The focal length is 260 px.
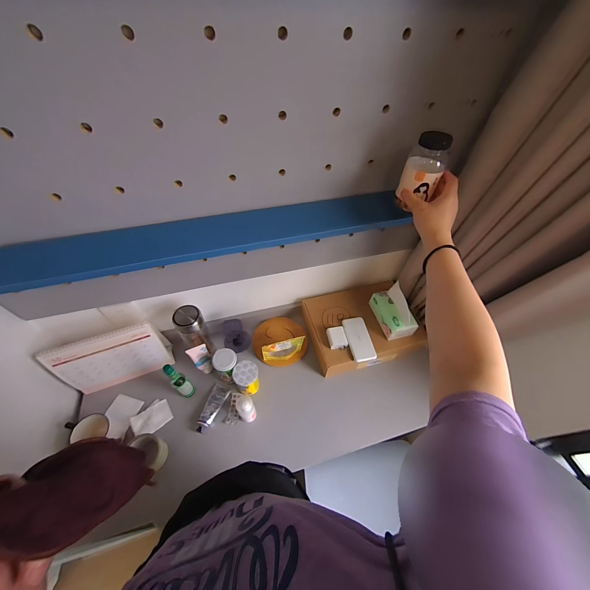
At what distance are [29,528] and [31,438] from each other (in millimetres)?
763

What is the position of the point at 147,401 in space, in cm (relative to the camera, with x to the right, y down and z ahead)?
(-44.7, 32.2, 78.1)

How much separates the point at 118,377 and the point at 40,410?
181 mm

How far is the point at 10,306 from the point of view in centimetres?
60.0

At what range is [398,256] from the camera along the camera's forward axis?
2.994 feet

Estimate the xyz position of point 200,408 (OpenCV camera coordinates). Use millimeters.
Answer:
(-282, 339, 771)

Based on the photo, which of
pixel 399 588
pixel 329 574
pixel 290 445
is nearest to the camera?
pixel 399 588

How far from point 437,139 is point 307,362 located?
697 mm

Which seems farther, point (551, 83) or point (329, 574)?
point (551, 83)

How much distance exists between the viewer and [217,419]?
0.77m

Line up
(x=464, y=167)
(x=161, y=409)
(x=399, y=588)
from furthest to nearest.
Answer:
(x=161, y=409) → (x=464, y=167) → (x=399, y=588)

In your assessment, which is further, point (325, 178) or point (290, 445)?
point (290, 445)

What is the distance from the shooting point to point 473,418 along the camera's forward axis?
0.870 ft

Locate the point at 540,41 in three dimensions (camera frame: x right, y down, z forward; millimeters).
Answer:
(429, -443, 451)

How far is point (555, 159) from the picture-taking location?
46.2 centimetres

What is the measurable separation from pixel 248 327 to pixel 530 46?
0.93m

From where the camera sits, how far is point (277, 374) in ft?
2.84

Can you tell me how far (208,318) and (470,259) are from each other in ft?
2.61

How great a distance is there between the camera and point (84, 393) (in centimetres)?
78.7

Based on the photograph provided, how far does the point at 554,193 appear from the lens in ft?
1.56

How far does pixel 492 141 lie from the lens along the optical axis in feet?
1.79

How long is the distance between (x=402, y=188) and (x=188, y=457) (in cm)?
87.2

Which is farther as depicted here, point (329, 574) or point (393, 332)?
point (393, 332)
